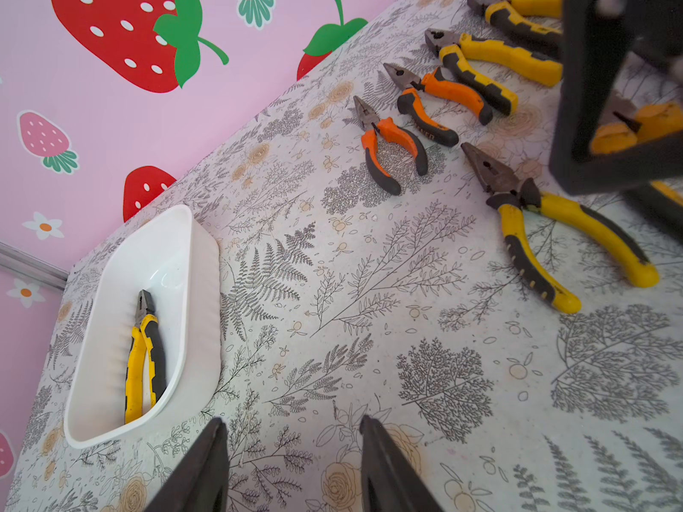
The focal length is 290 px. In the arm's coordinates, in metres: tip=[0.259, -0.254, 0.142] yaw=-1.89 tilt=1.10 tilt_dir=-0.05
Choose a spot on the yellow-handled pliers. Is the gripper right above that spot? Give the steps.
Yellow-handled pliers: at (147, 347)
Going straight down, the gripper lands at: (391, 444)
Gap right in the image ≈ -0.262 m
Gap up in the image ≈ 0.098 m
Image right, in the arm's axes = (cos(yaw), sin(yaw)) = (cos(-1.89), sin(-1.89)) = (-0.314, -0.949)
Image up, in the arm's axes = (-sin(yaw), cos(yaw)) = (0.949, -0.314)
Move = gap right × image right + gap up × image up = -0.262 × (-0.314, -0.949) + 0.098 × (0.949, -0.314) = (0.175, 0.218) m
Target = tip + move = (0.259, -0.254) + (0.175, 0.218) = (0.434, -0.036) m
Distance to move = √(0.175² + 0.218²) = 0.280 m
Lined up (within 0.02 m)? 0.280 ≥ 0.02, so no
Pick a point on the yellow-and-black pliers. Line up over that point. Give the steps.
Yellow-and-black pliers: at (514, 194)
Going straight down, the gripper lands at: (391, 444)
Gap right in the image ≈ 0.121 m
Gap up in the image ≈ 0.150 m
Image right, in the arm's axes = (cos(yaw), sin(yaw)) = (cos(-1.89), sin(-1.89)) = (-0.314, -0.949)
Image up, in the arm's axes = (-sin(yaw), cos(yaw)) = (0.949, -0.314)
Move = gap right × image right + gap up × image up = 0.121 × (-0.314, -0.949) + 0.150 × (0.949, -0.314) = (0.104, -0.162) m
Target = tip + move = (0.259, -0.254) + (0.104, -0.162) = (0.363, -0.416) m
Distance to move = √(0.104² + (-0.162)²) = 0.193 m
Lined up to begin with (within 0.02 m)? 0.193 ≥ 0.02, so no
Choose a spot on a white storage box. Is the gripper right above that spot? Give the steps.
White storage box: at (167, 258)
Going straight down, the gripper lands at: (391, 444)
Gap right in the image ≈ -0.279 m
Gap up in the image ≈ 0.222 m
Image right, in the arm's axes = (cos(yaw), sin(yaw)) = (cos(-1.89), sin(-1.89)) = (-0.314, -0.949)
Image up, in the arm's axes = (-sin(yaw), cos(yaw)) = (0.949, -0.314)
Move = gap right × image right + gap up × image up = -0.279 × (-0.314, -0.949) + 0.222 × (0.949, -0.314) = (0.298, 0.195) m
Target = tip + move = (0.259, -0.254) + (0.298, 0.195) = (0.557, -0.059) m
Distance to move = √(0.298² + 0.195²) = 0.356 m
Lined up (within 0.02 m)? 0.356 ≥ 0.02, so no
